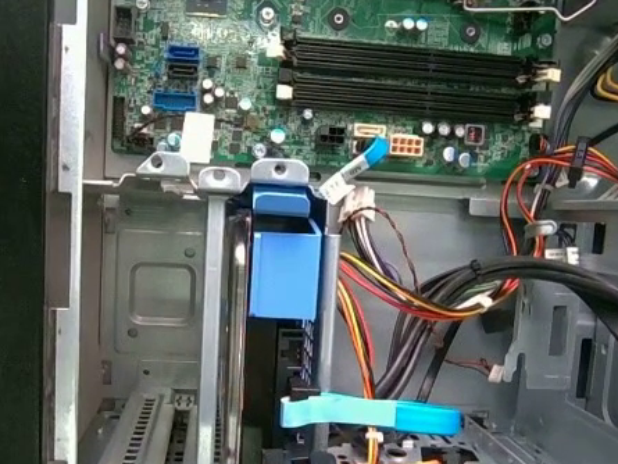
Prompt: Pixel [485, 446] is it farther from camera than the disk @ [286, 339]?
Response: Yes.

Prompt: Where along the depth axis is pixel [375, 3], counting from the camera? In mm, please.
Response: Depth: 312 millimetres.

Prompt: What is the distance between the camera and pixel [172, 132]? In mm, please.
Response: The depth is 293 millimetres.

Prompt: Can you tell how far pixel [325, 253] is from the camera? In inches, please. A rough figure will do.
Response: It's 7 inches away.

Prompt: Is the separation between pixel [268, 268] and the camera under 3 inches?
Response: No.

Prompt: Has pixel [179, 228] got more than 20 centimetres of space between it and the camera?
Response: Yes.

